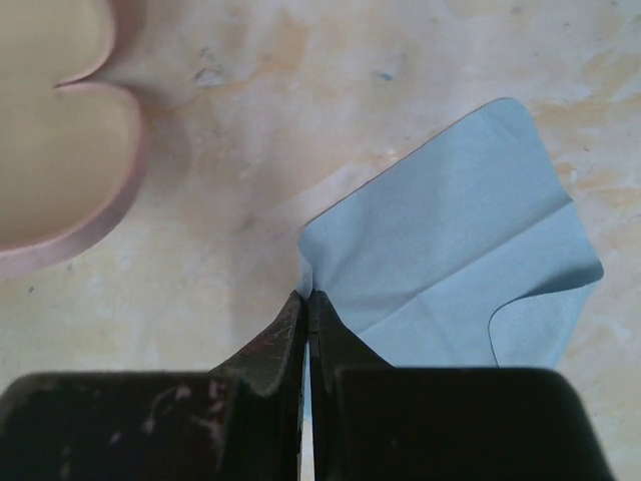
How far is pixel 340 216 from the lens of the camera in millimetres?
144

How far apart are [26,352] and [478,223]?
178 mm

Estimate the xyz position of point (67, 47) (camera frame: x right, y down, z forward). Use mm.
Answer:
(-73, -57, 112)

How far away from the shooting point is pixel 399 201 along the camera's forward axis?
14.5cm

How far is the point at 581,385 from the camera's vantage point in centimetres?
17.9

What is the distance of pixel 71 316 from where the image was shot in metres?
0.14

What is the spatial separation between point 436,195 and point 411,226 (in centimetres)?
1.5

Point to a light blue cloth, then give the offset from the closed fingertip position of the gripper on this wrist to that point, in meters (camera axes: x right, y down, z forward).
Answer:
(451, 261), offset (0.055, -0.013, 0.004)

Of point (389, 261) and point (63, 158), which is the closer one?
point (63, 158)

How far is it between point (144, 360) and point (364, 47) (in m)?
0.14

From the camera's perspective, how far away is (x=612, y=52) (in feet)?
0.46

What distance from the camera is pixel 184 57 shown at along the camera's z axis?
4.90 inches

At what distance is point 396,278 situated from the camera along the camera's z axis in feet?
0.50

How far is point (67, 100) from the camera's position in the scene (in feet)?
0.38

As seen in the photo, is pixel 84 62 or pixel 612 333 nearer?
pixel 84 62

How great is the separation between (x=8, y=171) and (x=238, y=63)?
0.08 metres

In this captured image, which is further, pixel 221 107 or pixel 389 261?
pixel 389 261

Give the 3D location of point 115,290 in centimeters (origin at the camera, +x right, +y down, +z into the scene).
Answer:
(-7.5, 1.7, 14.3)

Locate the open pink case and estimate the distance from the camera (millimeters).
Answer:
[50, 150], 122 millimeters
